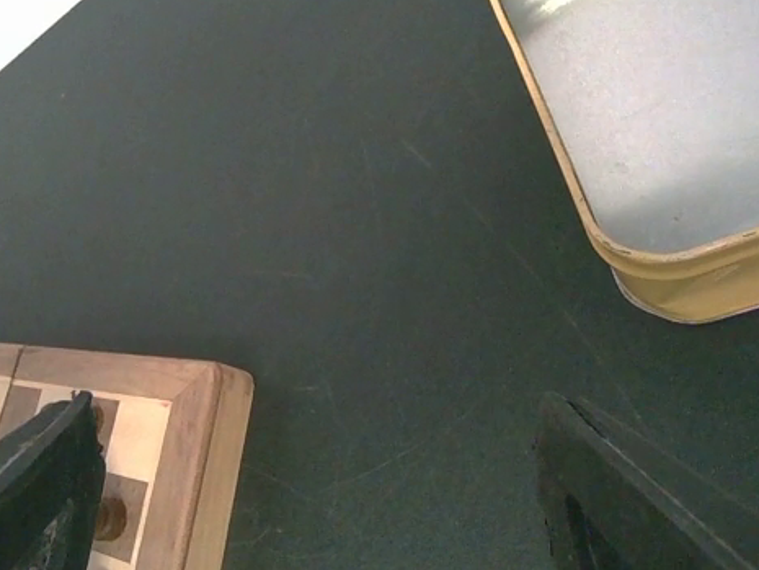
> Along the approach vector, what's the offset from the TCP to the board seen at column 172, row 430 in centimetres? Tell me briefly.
That'd be 12.9 centimetres.
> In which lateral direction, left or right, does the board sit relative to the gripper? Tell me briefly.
For the board, it's left.
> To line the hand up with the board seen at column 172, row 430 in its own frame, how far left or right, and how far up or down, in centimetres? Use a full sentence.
It's 5.8 centimetres left and 12.8 centimetres down in the gripper's frame.
